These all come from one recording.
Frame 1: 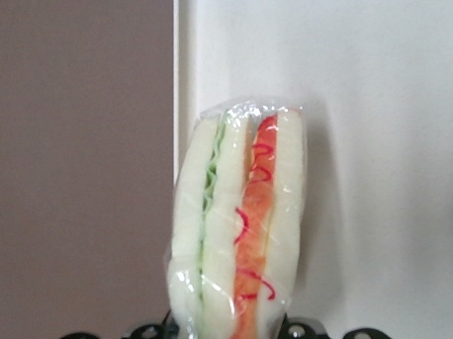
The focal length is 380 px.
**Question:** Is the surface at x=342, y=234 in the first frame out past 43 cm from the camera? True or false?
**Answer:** False

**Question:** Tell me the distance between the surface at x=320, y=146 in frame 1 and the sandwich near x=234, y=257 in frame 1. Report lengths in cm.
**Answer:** 11.1

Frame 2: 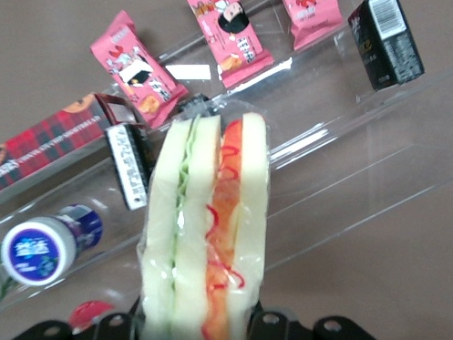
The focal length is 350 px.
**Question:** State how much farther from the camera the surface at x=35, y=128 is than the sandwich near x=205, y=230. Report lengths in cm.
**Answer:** 20.3

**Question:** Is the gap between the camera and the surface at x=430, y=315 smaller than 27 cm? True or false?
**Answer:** False

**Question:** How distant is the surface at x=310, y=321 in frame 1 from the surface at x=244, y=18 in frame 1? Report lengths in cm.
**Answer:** 17.0

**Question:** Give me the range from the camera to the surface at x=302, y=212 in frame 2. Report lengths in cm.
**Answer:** 43.8

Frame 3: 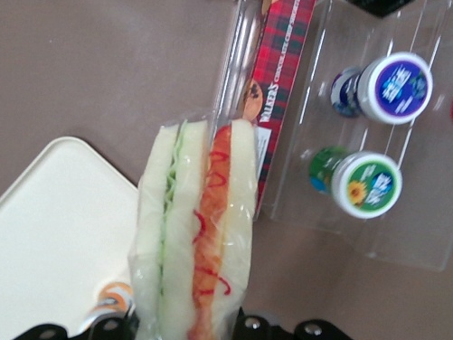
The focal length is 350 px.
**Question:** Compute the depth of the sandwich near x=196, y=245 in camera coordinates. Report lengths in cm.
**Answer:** 12.9

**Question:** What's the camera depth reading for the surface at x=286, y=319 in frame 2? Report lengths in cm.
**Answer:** 10.7

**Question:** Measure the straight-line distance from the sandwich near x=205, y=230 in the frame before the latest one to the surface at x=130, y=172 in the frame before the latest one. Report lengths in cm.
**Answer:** 18.6

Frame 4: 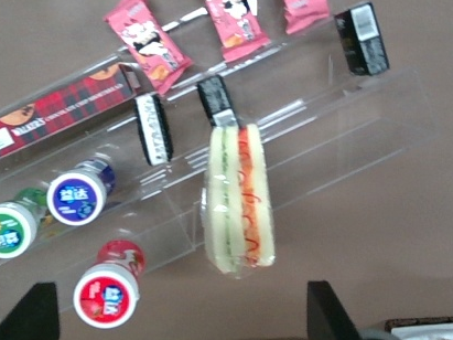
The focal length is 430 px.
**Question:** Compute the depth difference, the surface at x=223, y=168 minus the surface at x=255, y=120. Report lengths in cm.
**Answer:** -18.3

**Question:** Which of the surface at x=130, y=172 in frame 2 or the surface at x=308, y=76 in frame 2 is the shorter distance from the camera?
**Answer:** surface at x=130, y=172 in frame 2

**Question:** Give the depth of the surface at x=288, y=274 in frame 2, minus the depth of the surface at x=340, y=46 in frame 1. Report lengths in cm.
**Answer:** 24.3

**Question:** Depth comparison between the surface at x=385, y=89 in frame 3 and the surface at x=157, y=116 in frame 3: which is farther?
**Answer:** surface at x=157, y=116 in frame 3

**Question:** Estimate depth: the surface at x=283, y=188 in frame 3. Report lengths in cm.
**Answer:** 44.1

